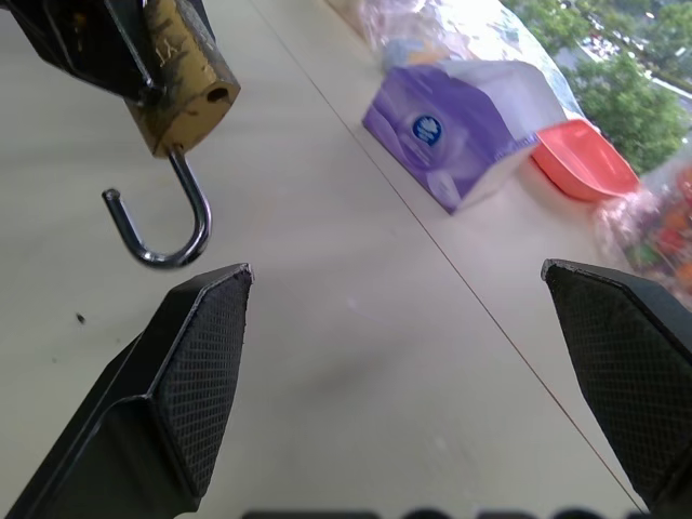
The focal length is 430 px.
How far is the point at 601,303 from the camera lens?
0.259ft

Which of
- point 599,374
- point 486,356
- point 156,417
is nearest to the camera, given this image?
point 156,417

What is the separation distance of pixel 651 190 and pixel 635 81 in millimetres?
714

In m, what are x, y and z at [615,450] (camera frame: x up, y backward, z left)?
(-0.034, -0.076, -0.049)

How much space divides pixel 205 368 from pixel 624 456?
74 mm

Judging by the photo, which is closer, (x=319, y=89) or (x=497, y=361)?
(x=497, y=361)

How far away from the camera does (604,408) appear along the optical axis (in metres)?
0.078

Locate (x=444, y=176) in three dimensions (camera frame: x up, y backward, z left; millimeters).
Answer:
(61, -317, -78)

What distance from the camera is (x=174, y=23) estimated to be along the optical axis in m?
0.096

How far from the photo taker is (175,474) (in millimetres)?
64

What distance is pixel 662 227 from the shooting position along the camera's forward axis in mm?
352

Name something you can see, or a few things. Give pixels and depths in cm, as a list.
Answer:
- brass padlock [183,81]: 9.8 cm

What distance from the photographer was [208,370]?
7.4 cm

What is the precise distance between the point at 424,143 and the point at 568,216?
0.194 meters

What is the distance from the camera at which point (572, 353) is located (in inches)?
3.55

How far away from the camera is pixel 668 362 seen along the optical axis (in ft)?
0.207

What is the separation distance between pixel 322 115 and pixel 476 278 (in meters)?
0.188
